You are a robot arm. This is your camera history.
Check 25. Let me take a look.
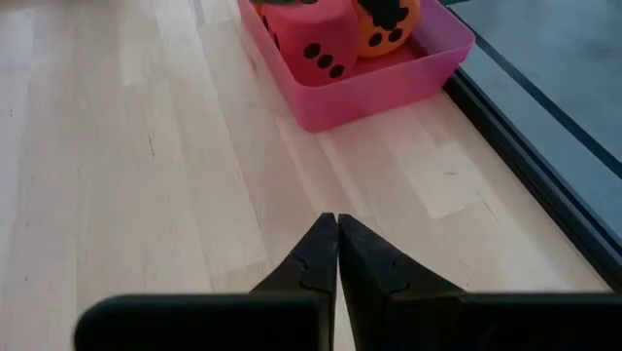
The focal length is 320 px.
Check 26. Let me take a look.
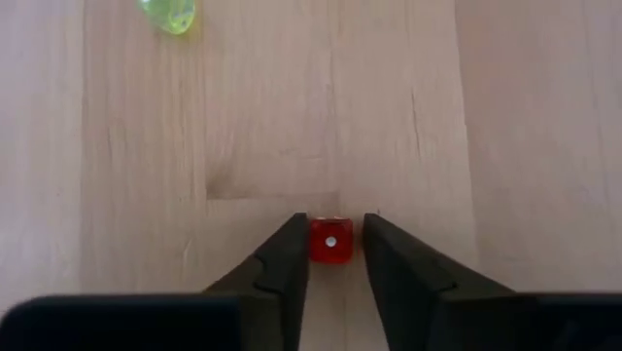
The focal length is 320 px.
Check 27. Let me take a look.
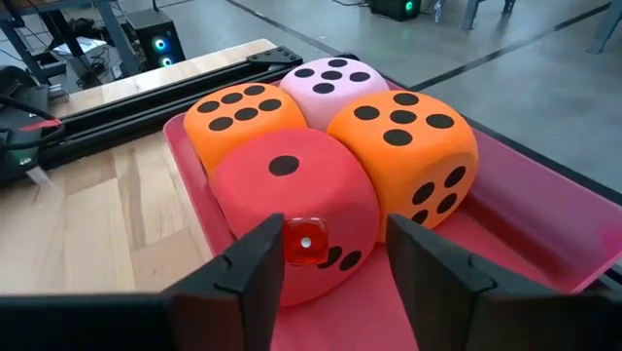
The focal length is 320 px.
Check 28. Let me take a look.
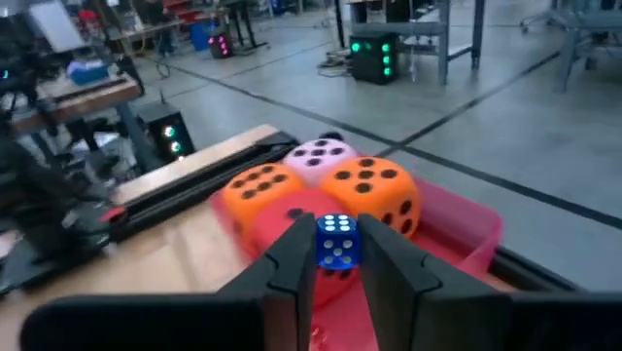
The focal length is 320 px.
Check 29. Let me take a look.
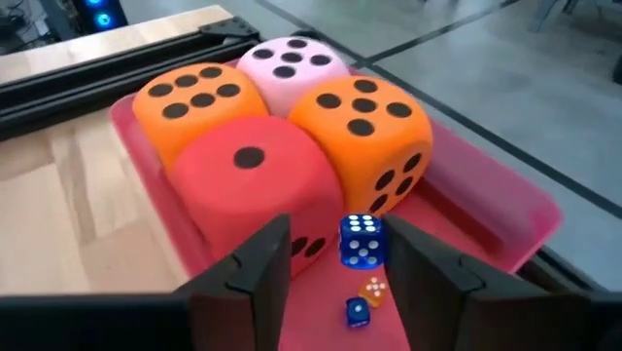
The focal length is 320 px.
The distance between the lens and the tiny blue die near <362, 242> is 0.107 m.
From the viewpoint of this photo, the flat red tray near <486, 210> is 0.221 m away.
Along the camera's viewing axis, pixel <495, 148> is 1.553 m out.
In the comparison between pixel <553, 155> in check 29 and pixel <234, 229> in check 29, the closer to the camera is pixel <234, 229> in check 29.
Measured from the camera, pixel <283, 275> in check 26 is 0.064 m away.
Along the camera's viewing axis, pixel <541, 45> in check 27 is 2.387 m out.
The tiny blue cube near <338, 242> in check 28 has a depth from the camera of 0.102 m.
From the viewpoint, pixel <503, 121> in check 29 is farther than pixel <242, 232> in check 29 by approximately 1.540 m.
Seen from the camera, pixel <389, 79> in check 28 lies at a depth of 3.320 m.
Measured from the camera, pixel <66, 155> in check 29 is 0.291 m away.
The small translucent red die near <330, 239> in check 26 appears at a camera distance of 0.102 m.
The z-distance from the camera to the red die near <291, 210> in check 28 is 0.292 m.
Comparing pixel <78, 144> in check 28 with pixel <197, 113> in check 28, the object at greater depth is pixel <197, 113> in check 28.
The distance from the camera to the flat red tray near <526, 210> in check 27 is 0.207 m.
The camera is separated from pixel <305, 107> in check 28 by 3.176 m.
